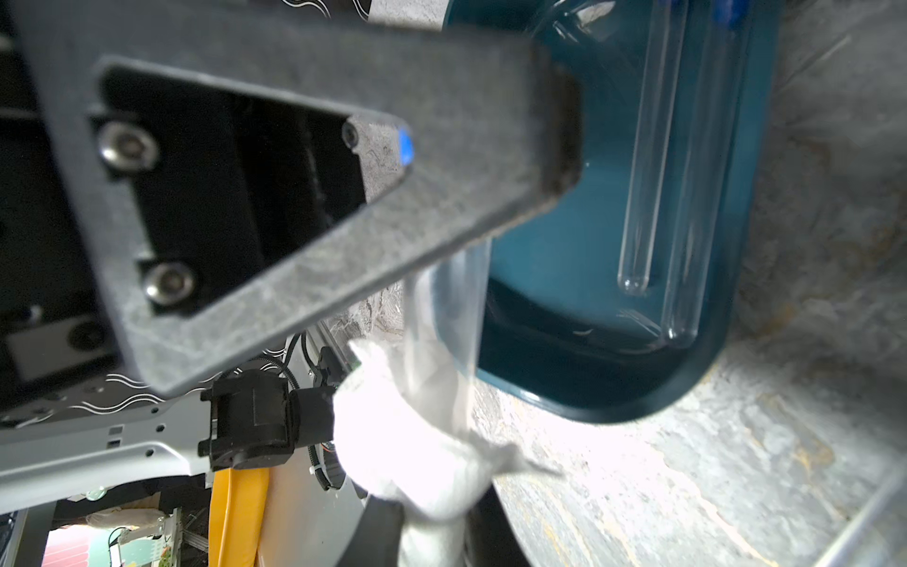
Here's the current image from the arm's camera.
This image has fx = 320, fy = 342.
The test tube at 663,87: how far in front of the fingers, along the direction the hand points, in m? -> 0.126 m
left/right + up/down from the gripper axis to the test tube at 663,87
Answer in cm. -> 11.4 cm right and 9.7 cm up
